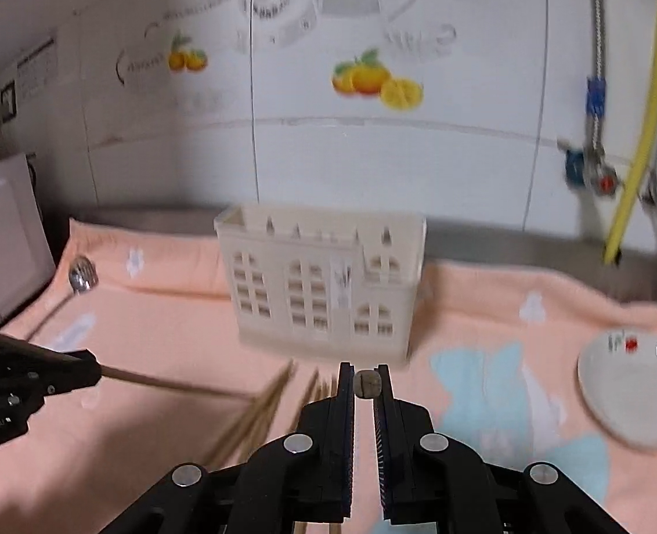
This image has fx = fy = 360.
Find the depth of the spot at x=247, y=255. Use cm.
32.6 cm.
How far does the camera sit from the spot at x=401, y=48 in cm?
32.0 cm.
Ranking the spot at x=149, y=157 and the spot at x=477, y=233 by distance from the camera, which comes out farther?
The spot at x=149, y=157.
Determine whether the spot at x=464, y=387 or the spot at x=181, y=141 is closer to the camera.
The spot at x=464, y=387.
